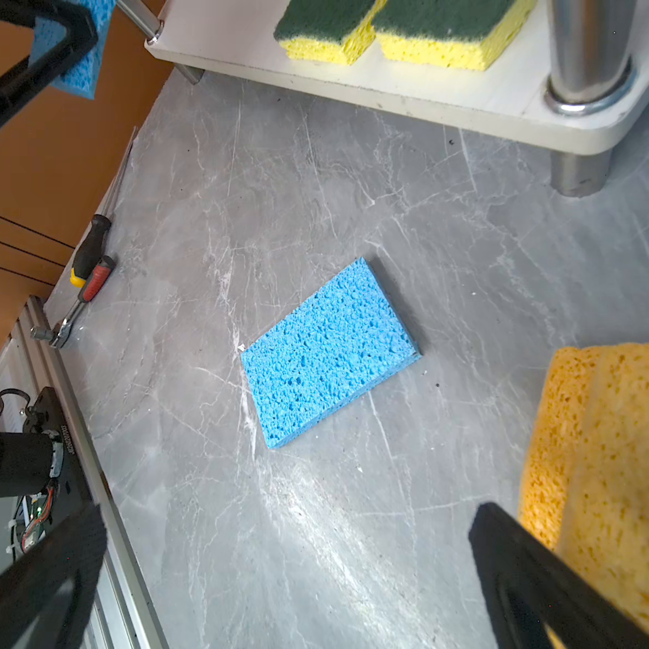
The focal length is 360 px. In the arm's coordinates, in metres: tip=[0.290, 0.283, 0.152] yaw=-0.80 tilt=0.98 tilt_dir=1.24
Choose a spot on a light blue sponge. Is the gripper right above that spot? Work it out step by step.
Light blue sponge: pixel (342, 343)
Where the gripper would land: (430, 489)
Error right in the image ≈ -0.042 m
Error up in the image ≈ 0.083 m
Image right, in the arm's axes = (cos(yaw), sin(yaw)) = (cos(-0.80), sin(-0.80)) = (0.697, -0.717)
Image up, in the arm's axes = (-sin(yaw), cos(yaw)) = (0.717, 0.697)
Move = error right * image right + error up * image up = -0.042 * (0.697, -0.717) + 0.083 * (0.717, 0.697) = (0.030, 0.088) m
Target = tip + move = (0.290, 0.283) + (0.030, 0.088) = (0.320, 0.371) m
Distance to move = sqrt(0.030^2 + 0.088^2) = 0.093 m
Lined up (within 0.02 m)? 0.093 >= 0.02, so no
